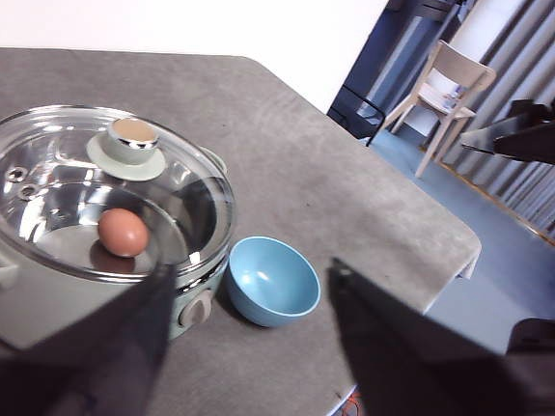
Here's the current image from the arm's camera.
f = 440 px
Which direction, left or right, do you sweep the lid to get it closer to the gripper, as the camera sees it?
right
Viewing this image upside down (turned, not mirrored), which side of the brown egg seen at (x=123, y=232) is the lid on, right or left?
right
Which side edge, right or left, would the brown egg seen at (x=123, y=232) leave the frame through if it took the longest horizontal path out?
right
